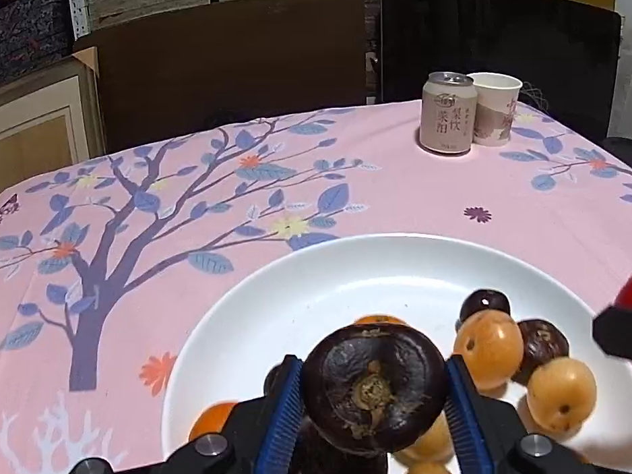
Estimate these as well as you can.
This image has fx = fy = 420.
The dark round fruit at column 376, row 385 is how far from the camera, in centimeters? Approximately 10.6 cm.
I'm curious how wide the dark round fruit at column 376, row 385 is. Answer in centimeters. Approximately 3.9 cm.
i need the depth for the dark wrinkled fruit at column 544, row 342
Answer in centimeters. Approximately 22.6 cm.
